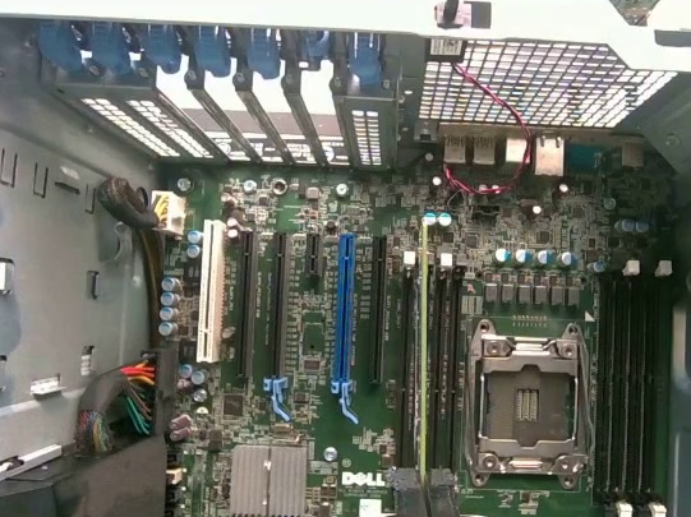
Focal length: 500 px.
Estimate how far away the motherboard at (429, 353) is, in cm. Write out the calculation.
True span ≈ 30.7 cm
Endpoints: (180, 353), (667, 354)
Span in pixels = sqrt((667 - 180)^2 + (354 - 353)^2) = 487 px
Depth = focal length * true span / span in pixels = 500 * 30.7 / 487 = 31.5 cm
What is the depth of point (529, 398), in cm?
31.5
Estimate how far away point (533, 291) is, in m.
0.317
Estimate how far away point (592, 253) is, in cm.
32.1
